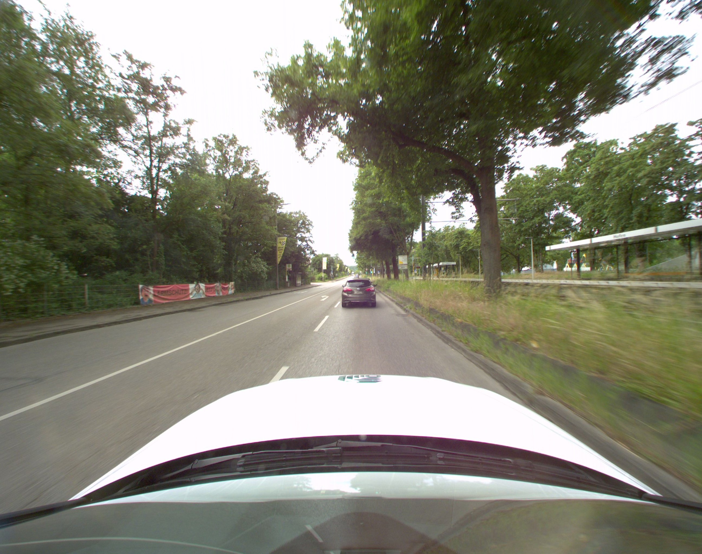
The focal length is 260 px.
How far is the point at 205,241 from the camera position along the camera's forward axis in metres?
20.7

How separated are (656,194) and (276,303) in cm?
2418

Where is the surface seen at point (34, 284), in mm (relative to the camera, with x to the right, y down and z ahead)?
(-11210, 313, 9150)

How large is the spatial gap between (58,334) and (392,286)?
17990 millimetres

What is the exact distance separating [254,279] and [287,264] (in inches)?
654

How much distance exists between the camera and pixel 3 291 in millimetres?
8195

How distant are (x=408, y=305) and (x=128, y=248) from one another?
1834 centimetres

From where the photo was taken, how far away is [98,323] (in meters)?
8.58

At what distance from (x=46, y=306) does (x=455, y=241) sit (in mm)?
48044

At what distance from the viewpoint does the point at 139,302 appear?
1379 cm

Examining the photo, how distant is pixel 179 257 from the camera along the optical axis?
56.2 ft

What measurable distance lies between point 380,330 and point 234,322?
5.19 metres

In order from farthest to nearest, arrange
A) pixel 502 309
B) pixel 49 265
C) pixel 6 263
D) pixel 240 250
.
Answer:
pixel 240 250, pixel 49 265, pixel 6 263, pixel 502 309

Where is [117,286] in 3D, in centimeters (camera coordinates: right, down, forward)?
(-1192, 56, 1316)

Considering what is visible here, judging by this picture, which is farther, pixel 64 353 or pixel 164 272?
pixel 164 272

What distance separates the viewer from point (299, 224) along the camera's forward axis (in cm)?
4440

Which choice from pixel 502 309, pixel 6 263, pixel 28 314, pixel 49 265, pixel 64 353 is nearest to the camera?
pixel 502 309

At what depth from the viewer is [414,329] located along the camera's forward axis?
7527 millimetres

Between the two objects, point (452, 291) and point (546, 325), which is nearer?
point (546, 325)

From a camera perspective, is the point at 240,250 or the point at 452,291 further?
the point at 240,250

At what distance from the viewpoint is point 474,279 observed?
10.6 m

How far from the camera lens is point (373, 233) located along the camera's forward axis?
30.2 m

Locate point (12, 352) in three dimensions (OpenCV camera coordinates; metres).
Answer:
(-7.39, 1.65, 5.66)
